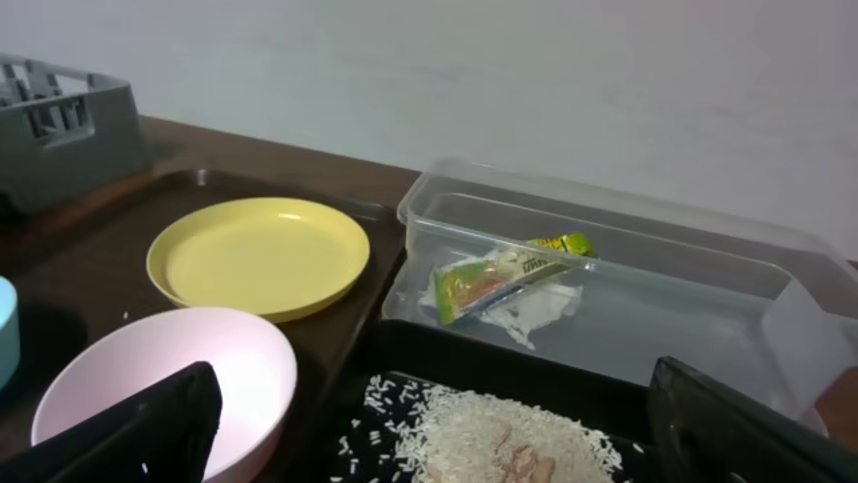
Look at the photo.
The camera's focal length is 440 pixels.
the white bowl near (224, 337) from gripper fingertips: 21.7 cm
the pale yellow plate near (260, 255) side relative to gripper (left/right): left
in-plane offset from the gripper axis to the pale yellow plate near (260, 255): 15.4 cm left; 10.9 cm down
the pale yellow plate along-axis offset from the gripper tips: 28.6 cm
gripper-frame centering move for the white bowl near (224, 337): 12.6 cm left; 9.7 cm down
